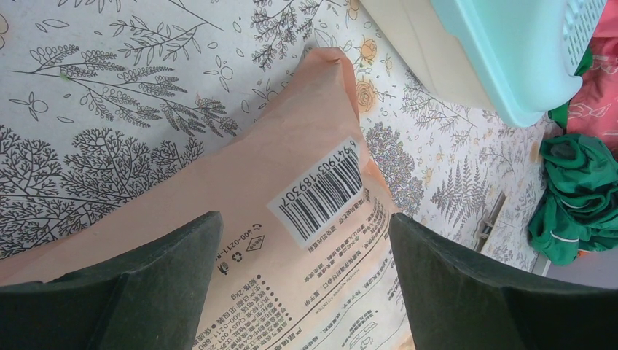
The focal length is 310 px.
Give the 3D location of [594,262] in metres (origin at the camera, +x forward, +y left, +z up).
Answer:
(0.696, -0.637, -0.188)

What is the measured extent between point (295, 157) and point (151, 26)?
0.11 meters

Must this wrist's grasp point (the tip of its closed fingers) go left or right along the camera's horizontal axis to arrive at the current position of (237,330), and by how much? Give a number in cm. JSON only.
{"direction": "left", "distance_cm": 3.4}

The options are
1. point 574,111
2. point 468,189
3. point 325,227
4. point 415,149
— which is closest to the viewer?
point 325,227

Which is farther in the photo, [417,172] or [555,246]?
[555,246]

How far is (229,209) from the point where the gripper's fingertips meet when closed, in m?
0.04

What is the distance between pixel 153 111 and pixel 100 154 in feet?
0.12

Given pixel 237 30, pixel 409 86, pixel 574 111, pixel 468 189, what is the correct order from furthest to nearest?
pixel 574 111 > pixel 468 189 > pixel 409 86 > pixel 237 30

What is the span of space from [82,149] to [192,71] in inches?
2.87

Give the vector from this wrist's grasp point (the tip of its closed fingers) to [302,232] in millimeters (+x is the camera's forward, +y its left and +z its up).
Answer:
(20, 2, -10)

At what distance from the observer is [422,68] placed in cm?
27.6

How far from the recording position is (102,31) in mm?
156

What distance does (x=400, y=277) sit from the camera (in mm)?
133

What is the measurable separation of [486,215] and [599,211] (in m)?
0.30

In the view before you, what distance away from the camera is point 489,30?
7.68 inches

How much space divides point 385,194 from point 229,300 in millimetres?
130

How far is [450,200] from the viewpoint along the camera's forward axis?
405 mm

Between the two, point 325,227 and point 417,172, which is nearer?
point 325,227

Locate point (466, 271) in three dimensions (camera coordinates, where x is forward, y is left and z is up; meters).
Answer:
(0.079, -0.040, -0.024)

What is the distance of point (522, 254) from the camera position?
0.62m

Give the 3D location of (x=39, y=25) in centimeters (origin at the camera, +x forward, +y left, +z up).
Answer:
(14.2, 12.4, 7.0)

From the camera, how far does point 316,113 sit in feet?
0.62

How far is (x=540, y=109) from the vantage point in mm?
259

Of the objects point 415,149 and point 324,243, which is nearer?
point 324,243

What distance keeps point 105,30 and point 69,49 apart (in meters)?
0.02

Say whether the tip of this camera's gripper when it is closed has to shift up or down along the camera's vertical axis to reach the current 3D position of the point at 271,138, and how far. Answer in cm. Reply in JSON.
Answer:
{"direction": "up", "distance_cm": 4.1}

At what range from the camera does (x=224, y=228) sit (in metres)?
0.15
